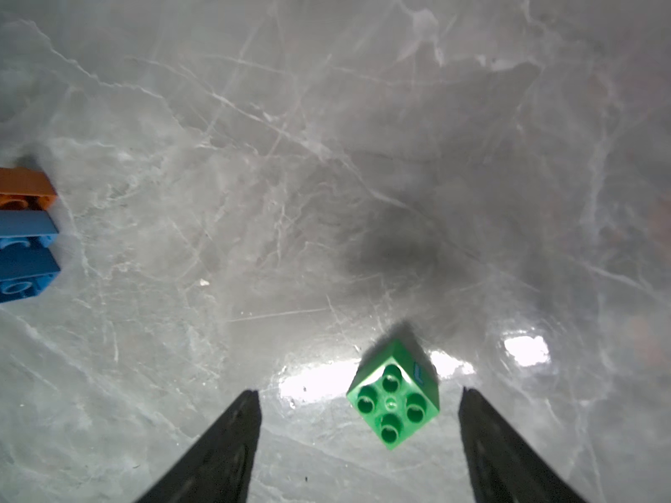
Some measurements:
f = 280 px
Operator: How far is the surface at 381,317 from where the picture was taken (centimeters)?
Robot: roughly 14.7 cm
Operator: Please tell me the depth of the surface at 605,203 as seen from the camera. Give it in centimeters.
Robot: roughly 11.2 cm
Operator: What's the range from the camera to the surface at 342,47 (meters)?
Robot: roughly 0.139 m
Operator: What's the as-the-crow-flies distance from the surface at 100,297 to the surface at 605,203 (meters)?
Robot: roughly 0.296 m
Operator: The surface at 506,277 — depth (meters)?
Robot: roughly 0.127 m
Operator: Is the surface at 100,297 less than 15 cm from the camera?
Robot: no
